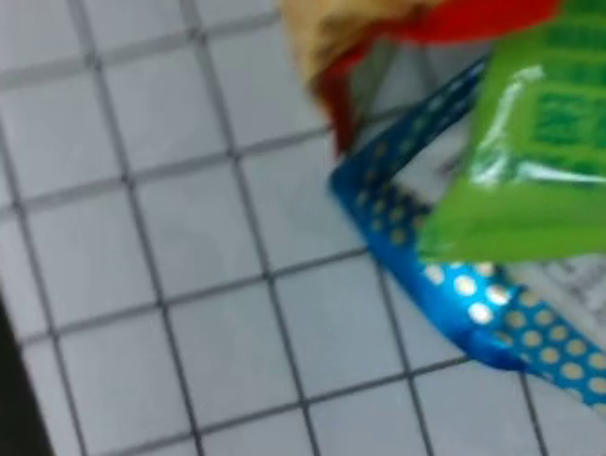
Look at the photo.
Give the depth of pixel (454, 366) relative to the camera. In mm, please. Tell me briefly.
413 mm from the camera.
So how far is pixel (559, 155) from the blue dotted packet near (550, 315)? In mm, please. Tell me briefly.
approx 79 mm
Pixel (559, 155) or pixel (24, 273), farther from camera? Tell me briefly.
Looks like pixel (24, 273).
